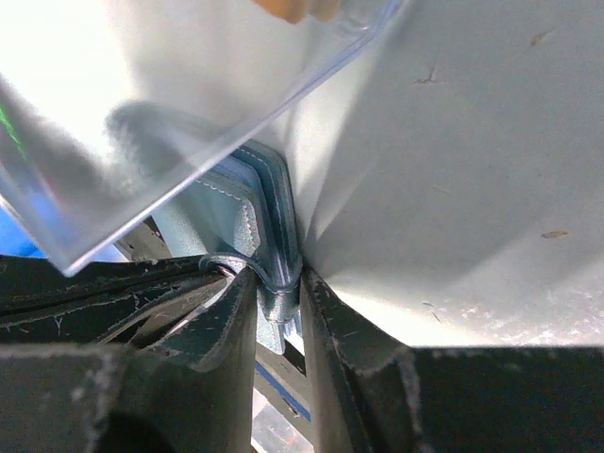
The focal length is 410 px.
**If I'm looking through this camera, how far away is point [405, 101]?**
Approx. 7.2 centimetres

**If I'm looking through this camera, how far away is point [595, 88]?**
Approx. 5.3 centimetres

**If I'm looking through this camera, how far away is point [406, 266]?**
Approx. 10.3 centimetres

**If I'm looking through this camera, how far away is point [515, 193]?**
Approx. 7.0 centimetres

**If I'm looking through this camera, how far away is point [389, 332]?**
Approx. 13.0 centimetres

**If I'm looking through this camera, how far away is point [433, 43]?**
Approx. 6.3 centimetres

